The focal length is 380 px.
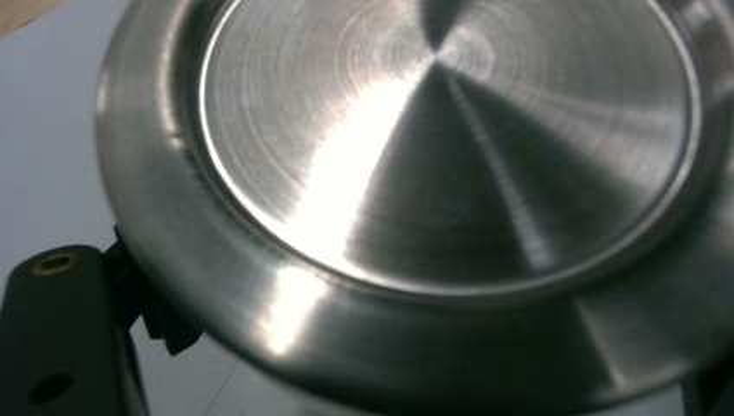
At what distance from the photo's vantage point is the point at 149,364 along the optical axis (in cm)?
16.8

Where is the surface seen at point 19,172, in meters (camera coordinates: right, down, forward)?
(-0.209, -0.021, 0.225)

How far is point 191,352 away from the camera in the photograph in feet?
0.564

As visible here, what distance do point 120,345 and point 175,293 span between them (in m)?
0.018

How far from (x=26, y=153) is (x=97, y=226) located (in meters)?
0.082

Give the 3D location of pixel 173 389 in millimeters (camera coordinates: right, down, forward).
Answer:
(-84, 80, 163)

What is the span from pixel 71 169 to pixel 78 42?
141 millimetres

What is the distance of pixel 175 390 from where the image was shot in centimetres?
16.2

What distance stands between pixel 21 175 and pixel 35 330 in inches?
9.30

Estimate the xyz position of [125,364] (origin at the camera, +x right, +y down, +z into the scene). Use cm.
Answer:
(-3.3, 2.2, 5.1)

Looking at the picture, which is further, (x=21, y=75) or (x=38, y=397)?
(x=21, y=75)

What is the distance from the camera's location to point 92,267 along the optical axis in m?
0.064

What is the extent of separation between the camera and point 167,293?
0.233ft

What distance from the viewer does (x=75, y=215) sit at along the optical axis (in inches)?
8.24

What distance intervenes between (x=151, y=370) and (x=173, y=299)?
12.5 cm

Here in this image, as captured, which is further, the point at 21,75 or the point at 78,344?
the point at 21,75

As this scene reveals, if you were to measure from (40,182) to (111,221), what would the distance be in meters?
0.057

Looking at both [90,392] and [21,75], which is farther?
[21,75]

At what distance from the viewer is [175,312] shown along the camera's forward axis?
74mm

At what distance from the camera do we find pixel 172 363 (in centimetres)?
16.9

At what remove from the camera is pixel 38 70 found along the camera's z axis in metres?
0.278
